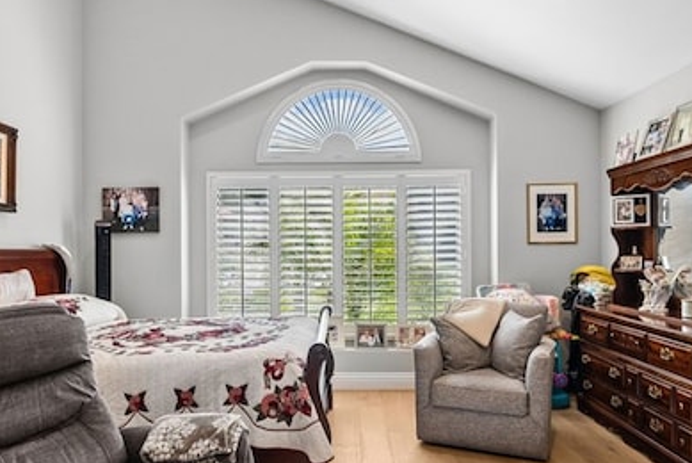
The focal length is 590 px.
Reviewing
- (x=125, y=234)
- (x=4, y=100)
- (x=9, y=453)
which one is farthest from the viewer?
(x=125, y=234)

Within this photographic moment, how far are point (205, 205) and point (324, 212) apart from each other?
3.55 ft

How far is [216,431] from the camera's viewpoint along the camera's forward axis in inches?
80.1

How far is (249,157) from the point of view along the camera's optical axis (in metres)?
5.33

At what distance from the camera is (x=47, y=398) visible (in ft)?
6.22

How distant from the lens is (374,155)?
530 cm

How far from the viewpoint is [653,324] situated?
11.3ft

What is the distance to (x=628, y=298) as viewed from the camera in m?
4.39

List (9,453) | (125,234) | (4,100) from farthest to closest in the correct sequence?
(125,234) > (4,100) > (9,453)

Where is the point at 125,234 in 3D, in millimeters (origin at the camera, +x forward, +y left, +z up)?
(5056, 1903, -24)

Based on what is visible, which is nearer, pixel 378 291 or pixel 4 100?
pixel 4 100

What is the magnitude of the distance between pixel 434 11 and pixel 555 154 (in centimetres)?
166

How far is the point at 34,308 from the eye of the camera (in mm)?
1977

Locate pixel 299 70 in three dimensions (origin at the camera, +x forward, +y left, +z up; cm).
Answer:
(515, 41, 140)

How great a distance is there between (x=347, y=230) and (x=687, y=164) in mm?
2737

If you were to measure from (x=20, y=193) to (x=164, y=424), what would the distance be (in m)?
2.71

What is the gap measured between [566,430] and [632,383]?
622 mm

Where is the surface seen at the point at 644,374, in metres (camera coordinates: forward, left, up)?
(3.53, -1.78, -0.85)

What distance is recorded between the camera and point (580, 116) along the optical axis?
5153mm

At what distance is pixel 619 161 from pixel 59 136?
4.38 metres

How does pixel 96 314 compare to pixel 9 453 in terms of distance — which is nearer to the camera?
pixel 9 453

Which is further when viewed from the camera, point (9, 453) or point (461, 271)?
point (461, 271)

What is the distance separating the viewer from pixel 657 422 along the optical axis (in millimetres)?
3387
